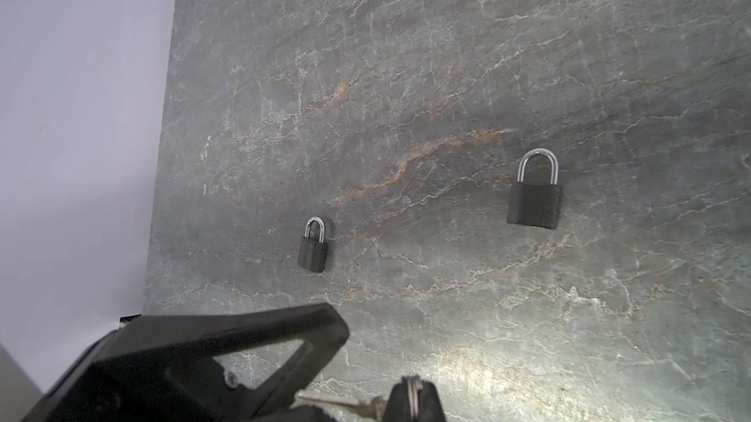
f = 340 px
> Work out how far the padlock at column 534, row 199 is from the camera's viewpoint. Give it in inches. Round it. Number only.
9
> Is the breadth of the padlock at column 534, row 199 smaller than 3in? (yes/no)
Yes.
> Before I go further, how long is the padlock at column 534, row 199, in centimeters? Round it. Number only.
5
